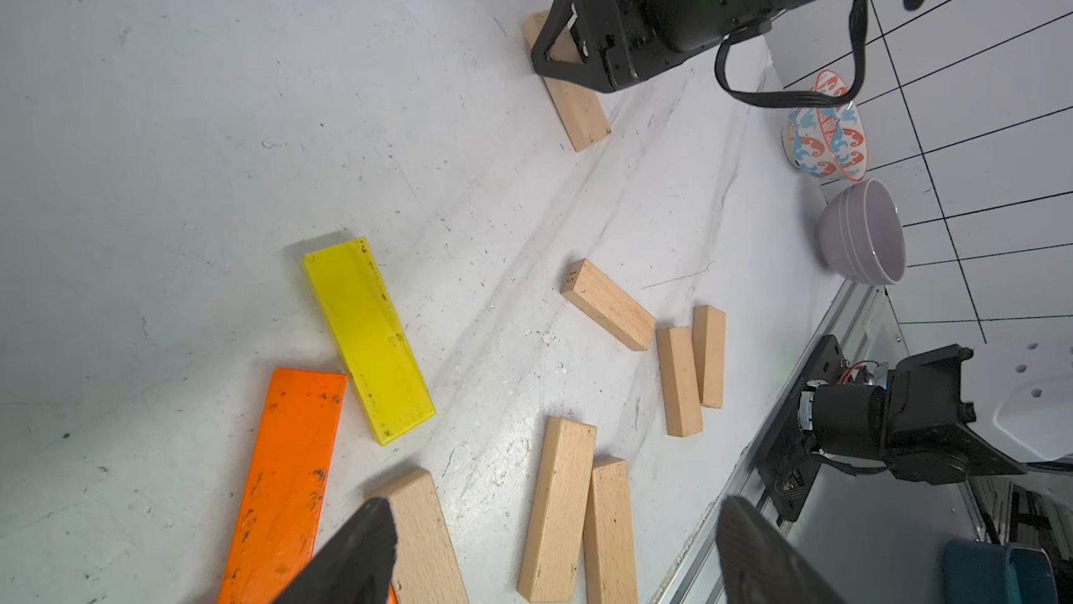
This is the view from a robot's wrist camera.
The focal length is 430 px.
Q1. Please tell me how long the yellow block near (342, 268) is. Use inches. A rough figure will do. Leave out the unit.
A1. 3

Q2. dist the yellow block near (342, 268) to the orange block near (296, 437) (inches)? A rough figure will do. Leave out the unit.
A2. 3

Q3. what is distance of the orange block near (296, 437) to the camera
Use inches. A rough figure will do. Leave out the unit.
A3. 7

